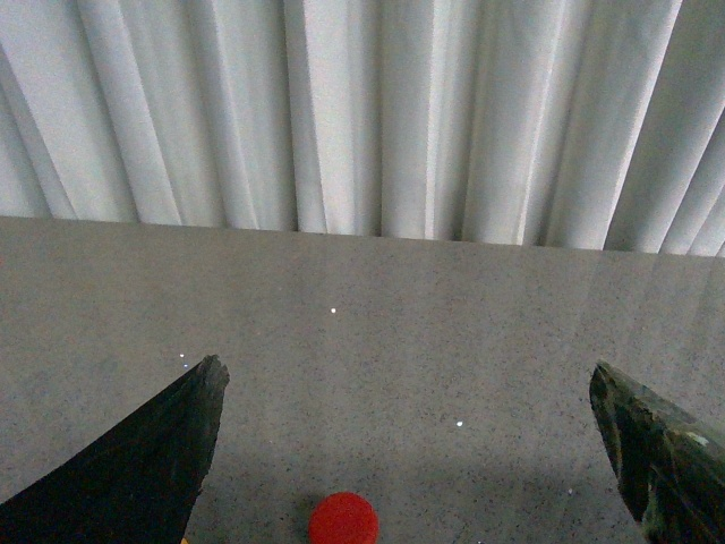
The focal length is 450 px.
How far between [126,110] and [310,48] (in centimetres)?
29.6

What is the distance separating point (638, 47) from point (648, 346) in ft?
1.13

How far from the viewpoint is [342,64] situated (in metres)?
0.59

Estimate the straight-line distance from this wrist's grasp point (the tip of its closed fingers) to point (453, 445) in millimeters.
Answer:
305

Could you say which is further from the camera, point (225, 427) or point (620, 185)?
point (620, 185)

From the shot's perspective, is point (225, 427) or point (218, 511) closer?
point (218, 511)

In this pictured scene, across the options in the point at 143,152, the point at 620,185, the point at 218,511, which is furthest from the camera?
the point at 143,152

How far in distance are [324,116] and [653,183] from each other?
18.27 inches

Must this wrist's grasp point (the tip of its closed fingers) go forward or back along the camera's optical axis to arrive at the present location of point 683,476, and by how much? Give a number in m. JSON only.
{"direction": "back", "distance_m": 0.028}

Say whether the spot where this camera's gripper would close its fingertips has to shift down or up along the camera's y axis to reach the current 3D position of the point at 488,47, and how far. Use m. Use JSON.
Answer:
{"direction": "up", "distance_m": 0.313}

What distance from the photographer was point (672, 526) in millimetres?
76

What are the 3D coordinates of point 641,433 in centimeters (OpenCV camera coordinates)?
(5.1, 2.8, 8.2)

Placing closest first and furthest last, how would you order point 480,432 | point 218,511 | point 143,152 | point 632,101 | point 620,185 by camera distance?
1. point 218,511
2. point 480,432
3. point 632,101
4. point 620,185
5. point 143,152

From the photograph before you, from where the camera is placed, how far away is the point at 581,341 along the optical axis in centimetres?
49.3

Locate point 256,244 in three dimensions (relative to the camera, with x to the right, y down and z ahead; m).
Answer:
(-0.167, -0.054, 0.717)

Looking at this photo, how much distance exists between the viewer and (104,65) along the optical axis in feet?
2.03

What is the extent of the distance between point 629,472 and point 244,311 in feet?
1.65

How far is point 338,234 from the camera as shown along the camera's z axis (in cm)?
72.7

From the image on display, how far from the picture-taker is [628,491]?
87 millimetres

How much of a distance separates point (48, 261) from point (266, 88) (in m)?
0.41

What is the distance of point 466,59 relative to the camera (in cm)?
58.8

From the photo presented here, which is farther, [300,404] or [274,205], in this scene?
[274,205]

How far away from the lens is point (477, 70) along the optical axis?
0.59m

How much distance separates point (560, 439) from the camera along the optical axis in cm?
38.0

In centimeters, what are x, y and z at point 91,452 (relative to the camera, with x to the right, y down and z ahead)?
(-4.2, 2.7, 7.0)

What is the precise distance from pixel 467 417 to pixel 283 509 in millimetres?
174

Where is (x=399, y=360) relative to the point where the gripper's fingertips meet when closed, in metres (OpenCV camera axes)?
(0.030, 0.064, 0.367)
